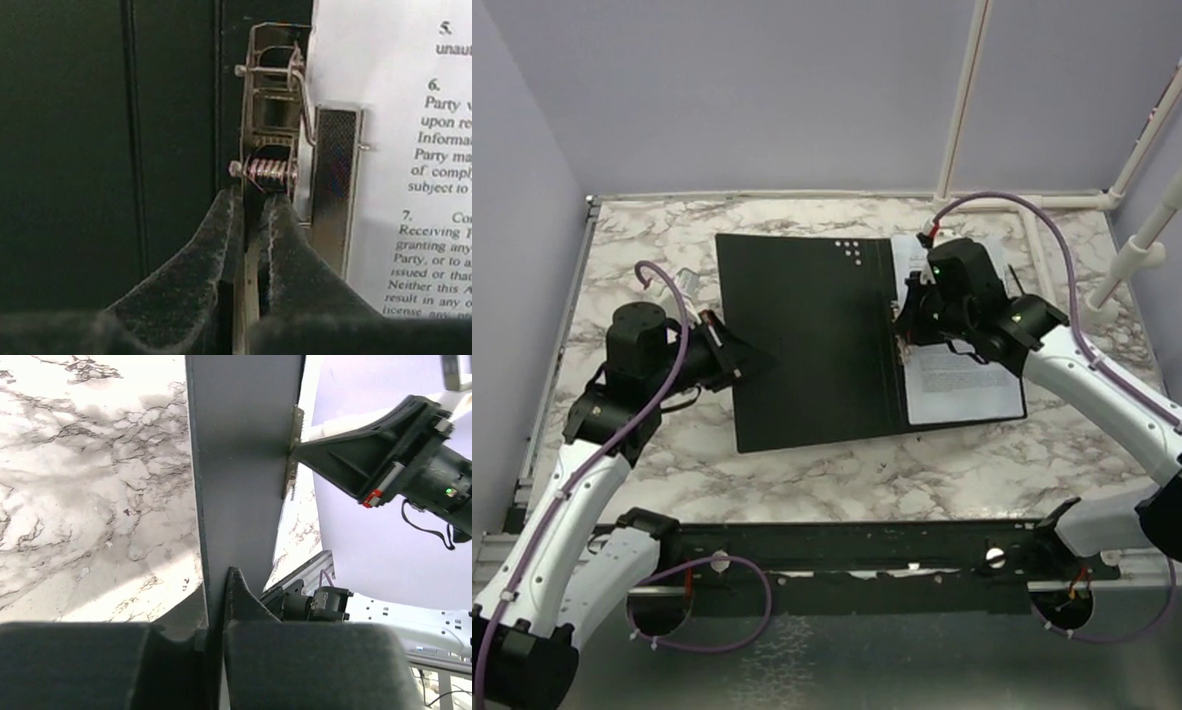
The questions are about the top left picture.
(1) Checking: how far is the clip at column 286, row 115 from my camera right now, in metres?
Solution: About 0.138 metres
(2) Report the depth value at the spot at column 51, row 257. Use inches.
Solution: About 8.8 inches
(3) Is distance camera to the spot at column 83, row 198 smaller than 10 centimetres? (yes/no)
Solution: No
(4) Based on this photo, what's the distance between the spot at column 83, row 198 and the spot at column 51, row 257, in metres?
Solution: About 0.029 metres
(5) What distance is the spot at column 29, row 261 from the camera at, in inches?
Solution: About 9.0 inches
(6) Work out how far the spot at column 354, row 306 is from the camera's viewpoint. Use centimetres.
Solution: About 8.2 centimetres
